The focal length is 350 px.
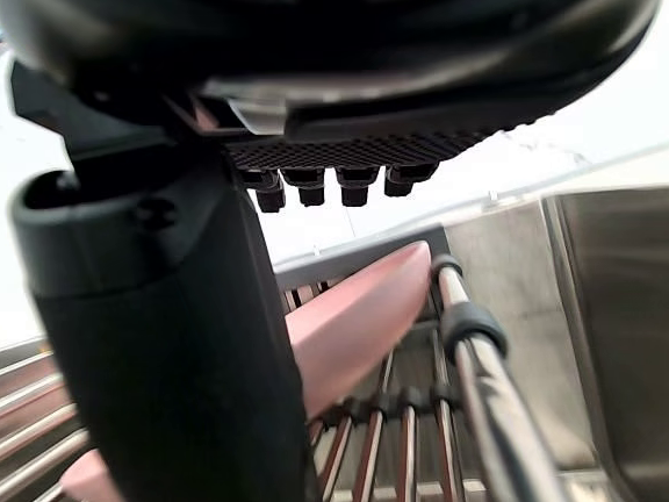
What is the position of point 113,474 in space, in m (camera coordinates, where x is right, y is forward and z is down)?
(-0.039, 0.060, 0.039)

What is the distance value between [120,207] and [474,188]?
37.8 centimetres

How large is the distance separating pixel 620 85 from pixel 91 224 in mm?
450

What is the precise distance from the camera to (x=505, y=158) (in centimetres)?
36.8

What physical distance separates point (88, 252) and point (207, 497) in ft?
0.156

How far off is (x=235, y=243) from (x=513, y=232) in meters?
0.212

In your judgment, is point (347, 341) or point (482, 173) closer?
point (347, 341)

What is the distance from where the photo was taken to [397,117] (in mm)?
61

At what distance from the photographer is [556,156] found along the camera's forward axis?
0.358 meters

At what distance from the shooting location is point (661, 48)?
33.0 cm

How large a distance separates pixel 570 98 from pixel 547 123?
35.5cm

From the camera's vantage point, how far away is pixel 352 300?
130 mm

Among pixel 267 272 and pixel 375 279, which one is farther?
pixel 375 279

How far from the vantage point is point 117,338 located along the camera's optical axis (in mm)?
52

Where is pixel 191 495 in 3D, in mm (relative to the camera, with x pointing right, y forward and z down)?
(-26, 61, 44)

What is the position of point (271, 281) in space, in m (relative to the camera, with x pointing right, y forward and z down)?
(-0.013, 0.074, 0.007)

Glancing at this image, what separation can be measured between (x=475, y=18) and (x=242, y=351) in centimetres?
6.2

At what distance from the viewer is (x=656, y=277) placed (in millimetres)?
165

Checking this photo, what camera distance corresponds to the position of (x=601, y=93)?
344 mm

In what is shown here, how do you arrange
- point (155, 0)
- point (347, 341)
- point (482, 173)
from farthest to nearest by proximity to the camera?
point (482, 173)
point (347, 341)
point (155, 0)

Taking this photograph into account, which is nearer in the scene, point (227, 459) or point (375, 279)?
point (227, 459)

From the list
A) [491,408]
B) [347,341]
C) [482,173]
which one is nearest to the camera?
[491,408]

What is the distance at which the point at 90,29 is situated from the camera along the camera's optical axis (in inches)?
1.79
